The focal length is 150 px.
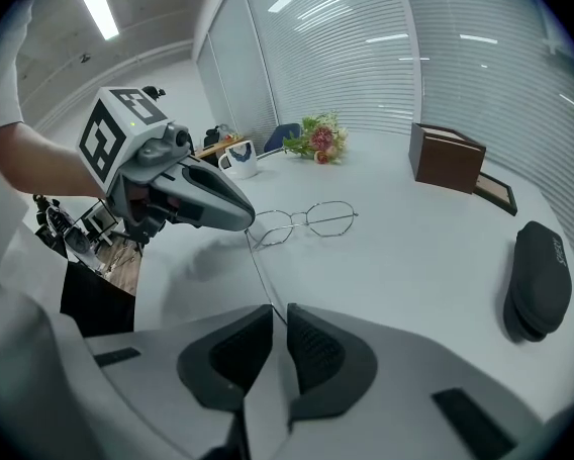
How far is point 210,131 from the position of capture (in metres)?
2.422

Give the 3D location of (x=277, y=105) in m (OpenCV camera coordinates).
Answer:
(-0.071, -1.045, 1.075)

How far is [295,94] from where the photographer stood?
0.879 metres

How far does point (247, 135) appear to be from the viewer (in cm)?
177.8

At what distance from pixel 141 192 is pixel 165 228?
0.269 meters

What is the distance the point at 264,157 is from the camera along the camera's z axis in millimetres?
565

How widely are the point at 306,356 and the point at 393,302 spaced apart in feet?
0.299

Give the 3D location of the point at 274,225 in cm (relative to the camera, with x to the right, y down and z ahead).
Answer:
(-1.9, -0.6, 22.7)

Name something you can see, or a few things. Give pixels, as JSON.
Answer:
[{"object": "glasses", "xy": [305, 219]}]

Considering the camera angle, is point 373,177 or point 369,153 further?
point 369,153

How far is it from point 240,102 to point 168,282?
81.64 inches

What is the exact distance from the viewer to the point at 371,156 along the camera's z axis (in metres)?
0.387

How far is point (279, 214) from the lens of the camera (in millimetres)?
246

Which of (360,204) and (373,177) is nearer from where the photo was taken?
(360,204)

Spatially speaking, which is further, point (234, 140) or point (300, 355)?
point (234, 140)

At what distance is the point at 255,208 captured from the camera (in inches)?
10.92

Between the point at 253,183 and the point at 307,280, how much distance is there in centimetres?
30.4

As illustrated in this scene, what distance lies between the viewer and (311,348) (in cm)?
7.1
